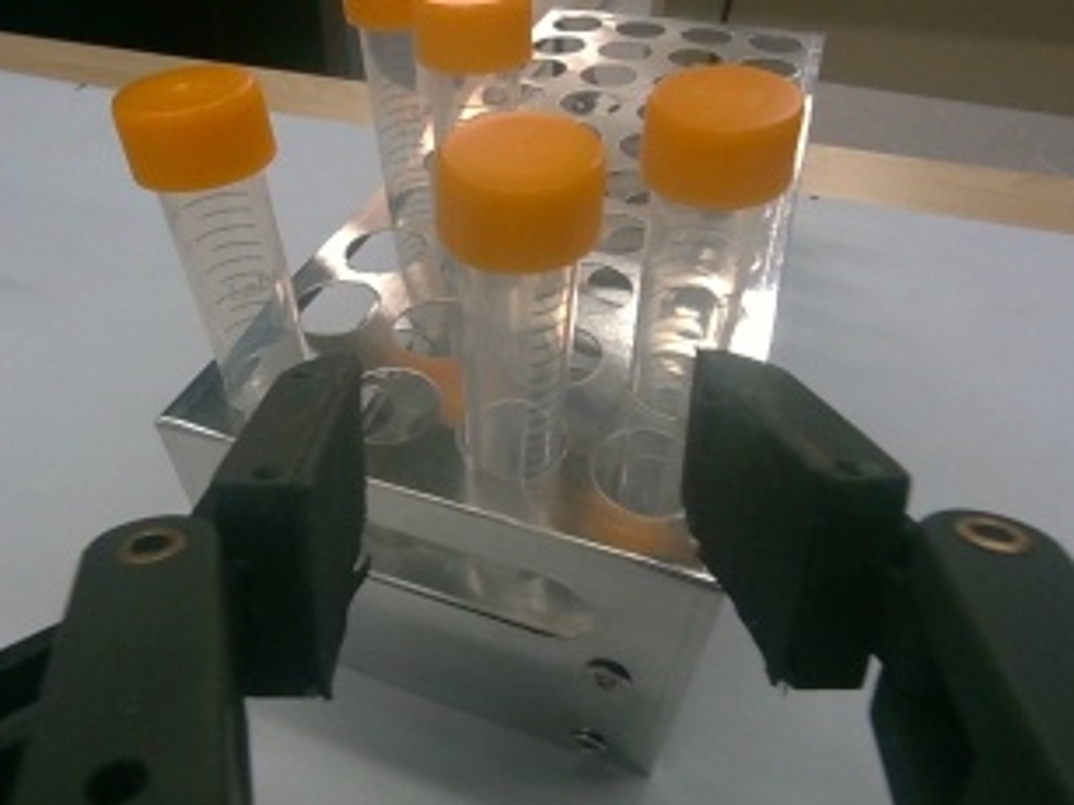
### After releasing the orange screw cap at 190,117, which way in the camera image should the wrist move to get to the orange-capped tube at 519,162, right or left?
right

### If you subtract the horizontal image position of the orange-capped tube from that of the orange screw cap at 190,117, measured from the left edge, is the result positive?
no

